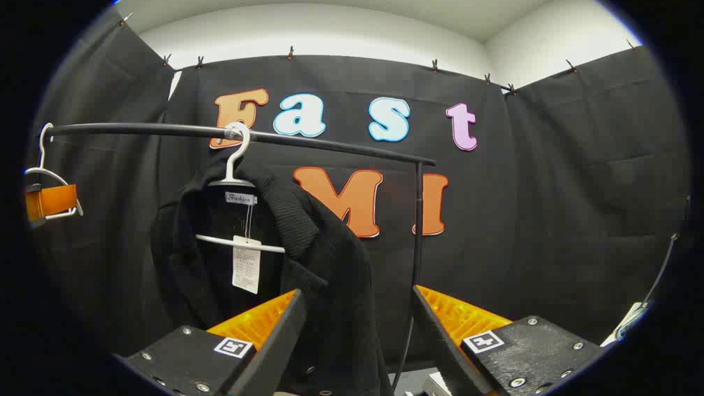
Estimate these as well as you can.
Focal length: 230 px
Taking depth into account, pixel (409,145) and pixel (247,64) are 108.5 centimeters apart.
Measured from the camera, the farther of pixel (252,125) and pixel (380,27) is pixel (380,27).
Along the camera's viewing axis, pixel (427,78) is 107.1 centimeters out.
In this image, the depth of pixel (480,148) is roughly 104.8 centimeters.
Between pixel (380,27) and pixel (427,78), the distance is 74.0 centimeters.
Pixel (260,35) lies at roughly 110.4 centimeters from the camera.
Pixel (247,64) sits 99.2 centimeters from the camera.
